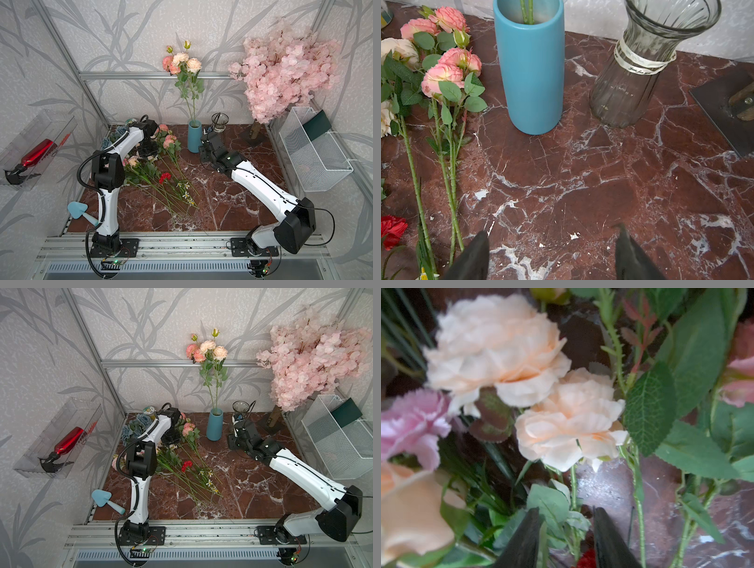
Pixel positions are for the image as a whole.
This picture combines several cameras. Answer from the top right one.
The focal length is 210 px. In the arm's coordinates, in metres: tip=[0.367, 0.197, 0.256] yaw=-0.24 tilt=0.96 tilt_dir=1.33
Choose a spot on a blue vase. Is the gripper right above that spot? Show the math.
Blue vase: pixel (531, 62)
Spot straight below the gripper: (552, 242)
Error right in the picture ≈ -0.022 m
Error up in the picture ≈ 0.159 m
Picture right, in the arm's axes = (cos(yaw), sin(yaw)) = (cos(-0.24), sin(-0.24)) = (0.971, -0.238)
Picture up, in the arm's axes = (-sin(yaw), cos(yaw)) = (0.238, 0.971)
Move = error right · picture right + error up · picture up = -0.022 · (0.971, -0.238) + 0.159 · (0.238, 0.971) = (0.016, 0.160) m
Goal = tip + move = (0.367, 0.197) + (0.016, 0.160) = (0.383, 0.357) m
Length of the move = √(0.016² + 0.160²) = 0.161 m
Lined up (within 0.02 m)? 0.161 ≥ 0.02, so no
